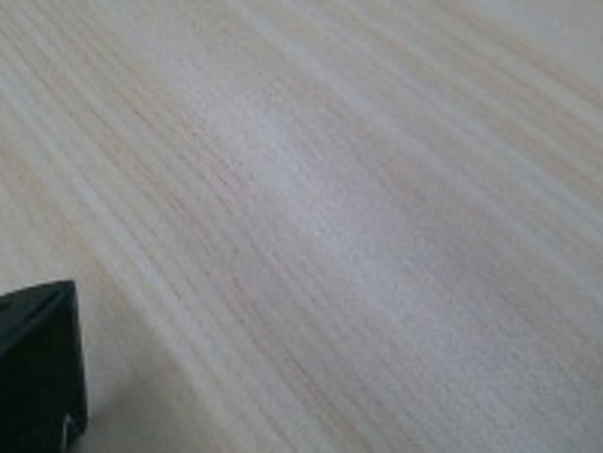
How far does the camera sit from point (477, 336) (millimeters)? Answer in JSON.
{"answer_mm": 102}

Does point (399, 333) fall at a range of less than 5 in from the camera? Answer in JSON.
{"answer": true}

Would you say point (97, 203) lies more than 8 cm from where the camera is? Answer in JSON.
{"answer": true}

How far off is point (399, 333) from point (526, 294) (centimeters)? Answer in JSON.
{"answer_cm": 2.2}

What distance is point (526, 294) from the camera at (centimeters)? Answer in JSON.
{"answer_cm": 10.6}

